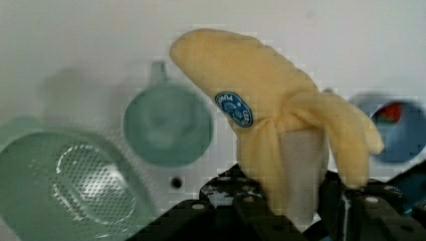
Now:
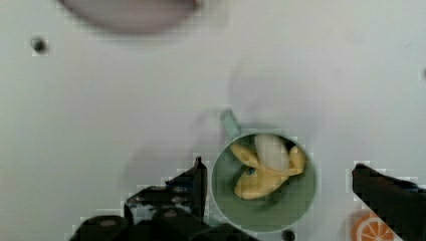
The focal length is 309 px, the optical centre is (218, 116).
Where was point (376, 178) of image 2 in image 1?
on the gripper
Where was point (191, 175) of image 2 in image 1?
on the gripper
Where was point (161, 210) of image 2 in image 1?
on the gripper
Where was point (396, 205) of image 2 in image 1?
on the gripper
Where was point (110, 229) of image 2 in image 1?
on the gripper
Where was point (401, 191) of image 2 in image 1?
on the gripper
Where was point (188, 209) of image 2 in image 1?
on the gripper
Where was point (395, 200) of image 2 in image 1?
on the gripper
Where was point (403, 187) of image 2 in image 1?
on the gripper
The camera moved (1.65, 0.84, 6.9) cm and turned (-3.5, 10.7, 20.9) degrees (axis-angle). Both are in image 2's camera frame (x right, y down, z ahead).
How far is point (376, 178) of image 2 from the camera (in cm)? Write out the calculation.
Same point in image 1: it moves with the camera, so can't triangulate
Depth by eye ≈ 14.8 cm
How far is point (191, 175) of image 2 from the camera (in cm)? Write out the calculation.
Same point in image 1: it moves with the camera, so can't triangulate
Depth by eye ≈ 13.8 cm
